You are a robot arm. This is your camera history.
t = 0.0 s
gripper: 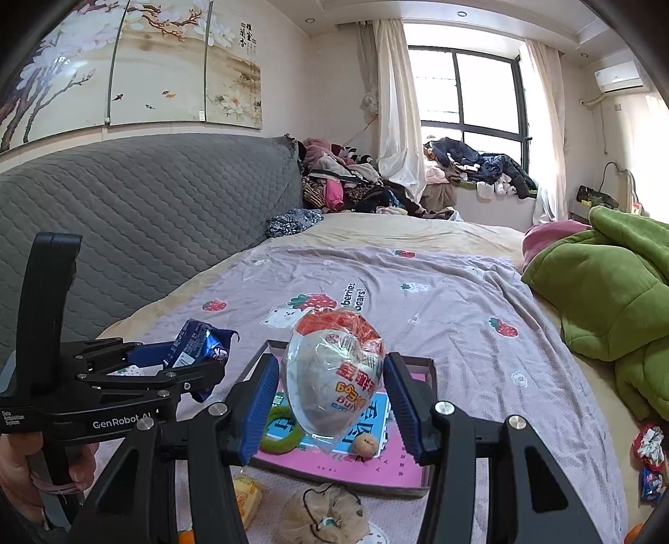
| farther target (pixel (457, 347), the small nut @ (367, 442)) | Pixel (457, 347) |
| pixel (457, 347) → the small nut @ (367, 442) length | 10.8 inches |
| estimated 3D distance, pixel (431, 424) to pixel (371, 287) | 23.8 inches |
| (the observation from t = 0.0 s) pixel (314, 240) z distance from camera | 45.2 inches |
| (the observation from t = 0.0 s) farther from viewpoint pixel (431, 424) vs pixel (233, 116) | Pixel (233, 116) |
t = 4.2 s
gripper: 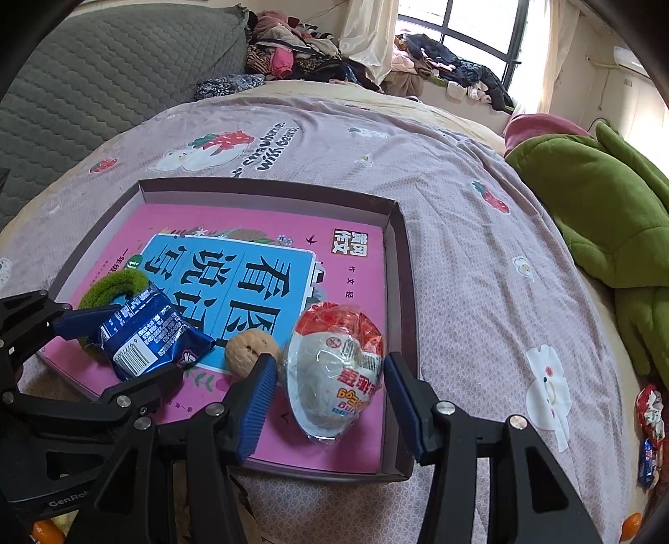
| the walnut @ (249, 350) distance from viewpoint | 5.1 inches |
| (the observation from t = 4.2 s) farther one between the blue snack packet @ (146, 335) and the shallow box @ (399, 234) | The shallow box |
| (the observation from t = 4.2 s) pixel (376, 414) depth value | 5.4 inches |
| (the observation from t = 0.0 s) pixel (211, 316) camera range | 23.4 inches |
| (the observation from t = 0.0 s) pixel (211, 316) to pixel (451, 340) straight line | 22.0 inches |
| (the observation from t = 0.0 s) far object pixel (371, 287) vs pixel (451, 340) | Pixel (371, 287) |
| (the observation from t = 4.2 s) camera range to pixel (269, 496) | 4.1 inches |
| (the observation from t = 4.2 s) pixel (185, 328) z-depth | 5.4 inches |
